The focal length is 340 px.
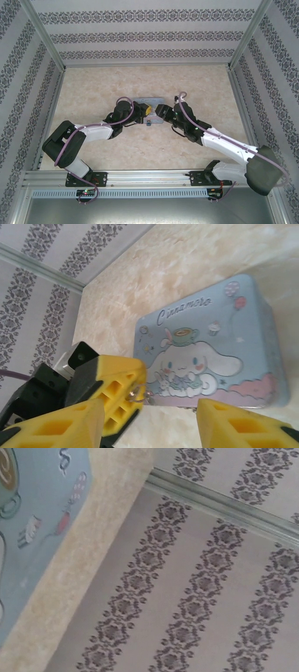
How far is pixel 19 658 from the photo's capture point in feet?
1.397

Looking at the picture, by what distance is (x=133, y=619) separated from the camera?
70.5 cm

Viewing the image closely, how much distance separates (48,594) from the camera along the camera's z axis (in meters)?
0.437

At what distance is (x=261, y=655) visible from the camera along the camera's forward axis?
0.699m

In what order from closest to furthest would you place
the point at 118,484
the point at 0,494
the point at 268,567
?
the point at 0,494, the point at 118,484, the point at 268,567

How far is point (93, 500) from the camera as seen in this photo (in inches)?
17.82

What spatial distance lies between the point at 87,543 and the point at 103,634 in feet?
0.815

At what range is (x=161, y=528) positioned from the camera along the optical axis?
0.779 m

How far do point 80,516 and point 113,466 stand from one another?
0.090 metres

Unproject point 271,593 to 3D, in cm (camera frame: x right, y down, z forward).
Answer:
(25.3, 7.2, 74.4)

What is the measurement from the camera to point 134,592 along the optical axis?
0.725 metres

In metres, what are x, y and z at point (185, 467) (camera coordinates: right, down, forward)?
(0.075, -0.193, 0.754)

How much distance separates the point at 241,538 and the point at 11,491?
71.1 cm

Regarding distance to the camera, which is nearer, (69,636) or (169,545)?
(69,636)

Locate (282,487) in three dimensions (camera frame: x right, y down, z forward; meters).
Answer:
(0.250, -0.135, 0.693)

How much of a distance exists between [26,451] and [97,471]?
315 millimetres

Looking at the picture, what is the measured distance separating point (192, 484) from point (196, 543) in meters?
0.132

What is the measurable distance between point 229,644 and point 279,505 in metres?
0.300

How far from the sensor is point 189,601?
727 millimetres

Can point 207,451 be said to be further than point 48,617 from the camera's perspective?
Yes

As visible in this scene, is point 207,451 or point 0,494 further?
point 207,451

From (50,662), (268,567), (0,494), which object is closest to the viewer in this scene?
(0,494)

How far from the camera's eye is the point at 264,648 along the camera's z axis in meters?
0.704
